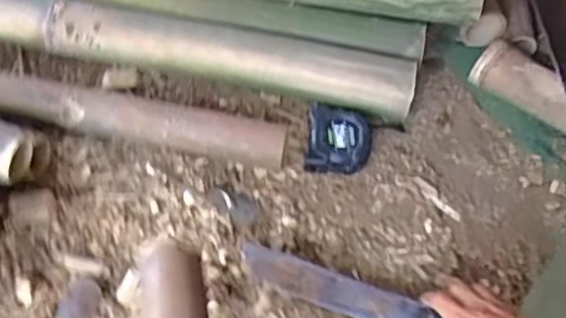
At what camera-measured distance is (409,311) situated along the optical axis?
28.36 inches

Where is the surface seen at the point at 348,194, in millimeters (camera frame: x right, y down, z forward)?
(79, 43, 825)

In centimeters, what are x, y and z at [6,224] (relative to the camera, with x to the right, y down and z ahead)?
(-32.2, 7.7, 73.7)

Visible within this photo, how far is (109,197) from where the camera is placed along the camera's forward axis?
2.503ft

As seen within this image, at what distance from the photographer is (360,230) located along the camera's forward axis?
2.620ft

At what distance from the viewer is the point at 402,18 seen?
89.2 cm

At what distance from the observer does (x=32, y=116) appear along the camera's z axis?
2.623ft

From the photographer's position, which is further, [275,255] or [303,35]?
[303,35]

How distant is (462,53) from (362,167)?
0.983ft

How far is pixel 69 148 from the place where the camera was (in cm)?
80.8

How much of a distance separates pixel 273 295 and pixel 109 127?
28.6cm

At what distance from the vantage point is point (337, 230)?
0.795 m

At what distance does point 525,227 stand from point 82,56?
0.621m

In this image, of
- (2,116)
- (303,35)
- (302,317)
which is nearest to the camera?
(302,317)

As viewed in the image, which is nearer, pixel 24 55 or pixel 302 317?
pixel 302 317

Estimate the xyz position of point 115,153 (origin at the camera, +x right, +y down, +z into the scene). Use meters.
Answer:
(-0.214, -0.007, 0.811)

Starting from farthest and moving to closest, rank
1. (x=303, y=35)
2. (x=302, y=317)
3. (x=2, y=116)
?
(x=303, y=35)
(x=2, y=116)
(x=302, y=317)

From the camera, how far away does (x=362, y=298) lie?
72.4 centimetres

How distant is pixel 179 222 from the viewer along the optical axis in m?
0.757

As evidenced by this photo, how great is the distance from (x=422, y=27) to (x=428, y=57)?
5.00 inches

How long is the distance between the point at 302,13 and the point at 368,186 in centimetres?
25.8

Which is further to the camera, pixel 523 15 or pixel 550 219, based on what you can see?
pixel 523 15

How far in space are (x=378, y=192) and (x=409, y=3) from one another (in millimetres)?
253
